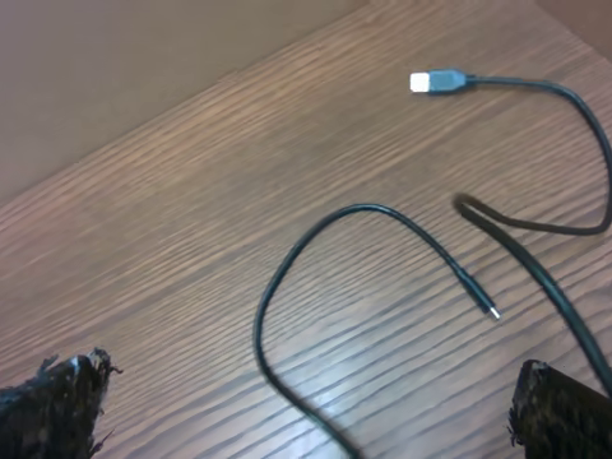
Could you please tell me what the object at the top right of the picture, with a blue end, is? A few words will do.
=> A USB cable
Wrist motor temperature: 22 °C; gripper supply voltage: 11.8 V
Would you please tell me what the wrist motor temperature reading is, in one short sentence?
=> The wrist motor temperature is 22 °C.
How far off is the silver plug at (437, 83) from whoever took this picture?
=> 31.9 cm
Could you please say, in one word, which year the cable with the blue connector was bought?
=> Unknown
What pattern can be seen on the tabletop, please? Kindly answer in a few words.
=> Streaky wood grain
